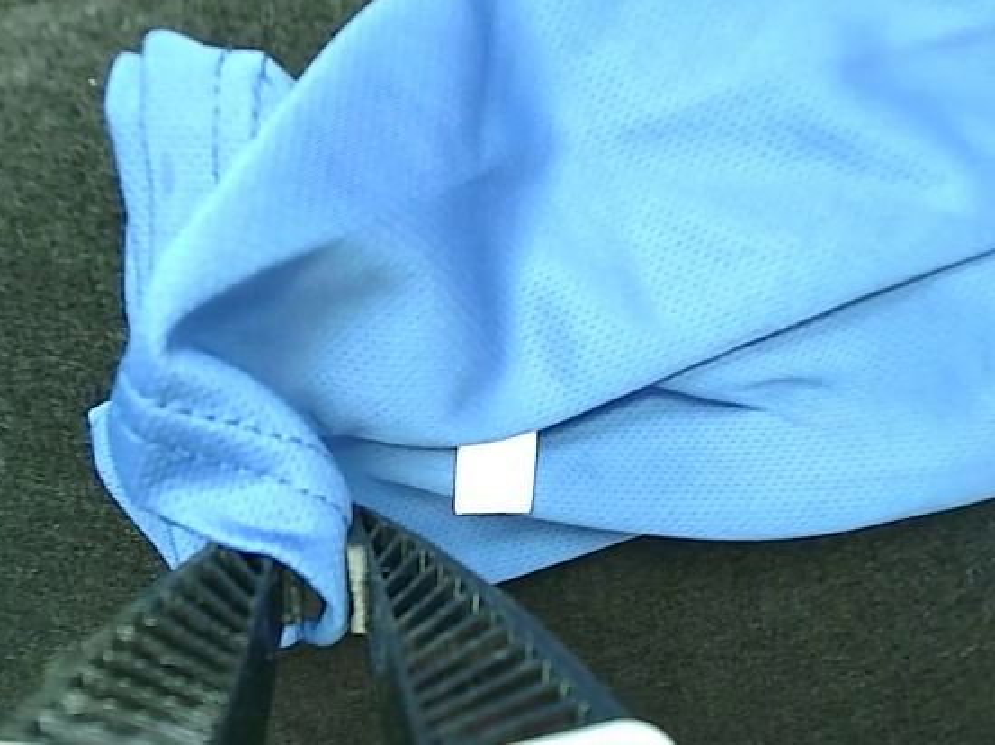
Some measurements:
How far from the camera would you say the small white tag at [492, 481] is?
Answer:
15.2 cm
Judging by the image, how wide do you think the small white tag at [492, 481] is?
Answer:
1.5 cm
